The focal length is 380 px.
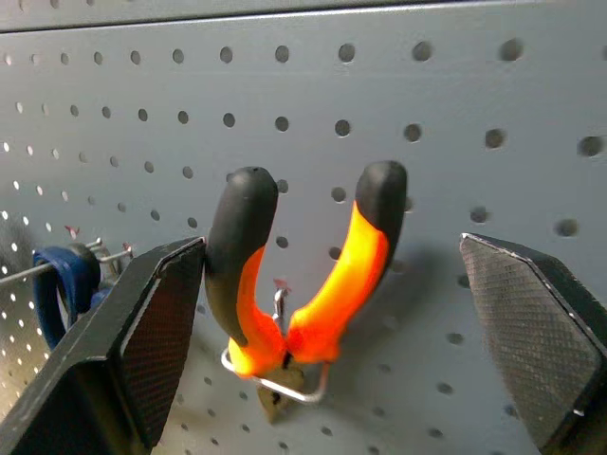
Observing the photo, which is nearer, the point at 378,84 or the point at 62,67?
the point at 378,84

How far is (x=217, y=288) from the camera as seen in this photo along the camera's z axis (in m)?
0.100

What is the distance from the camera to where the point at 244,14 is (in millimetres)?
131

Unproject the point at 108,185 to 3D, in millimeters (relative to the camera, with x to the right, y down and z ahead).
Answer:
(-96, -21, 187)

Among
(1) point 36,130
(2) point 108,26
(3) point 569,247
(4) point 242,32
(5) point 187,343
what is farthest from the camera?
(1) point 36,130

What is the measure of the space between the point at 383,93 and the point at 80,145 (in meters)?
0.153

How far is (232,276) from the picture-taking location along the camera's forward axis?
0.319 feet

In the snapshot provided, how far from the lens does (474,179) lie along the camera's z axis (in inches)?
4.61

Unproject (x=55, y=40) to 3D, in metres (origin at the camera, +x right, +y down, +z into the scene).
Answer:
(-0.113, -0.087, 0.171)

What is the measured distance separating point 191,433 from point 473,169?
0.752ft

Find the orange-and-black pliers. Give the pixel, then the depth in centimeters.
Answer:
[340, 278], 11.5 centimeters

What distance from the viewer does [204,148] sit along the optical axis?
15.5cm

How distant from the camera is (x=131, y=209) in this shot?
7.33 inches

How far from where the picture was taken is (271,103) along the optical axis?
0.137 meters

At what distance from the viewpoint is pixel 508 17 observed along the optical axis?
3.97 inches

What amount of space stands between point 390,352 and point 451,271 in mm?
45

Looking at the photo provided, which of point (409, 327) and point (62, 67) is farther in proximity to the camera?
point (62, 67)

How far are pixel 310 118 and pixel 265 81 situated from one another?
2.2 cm
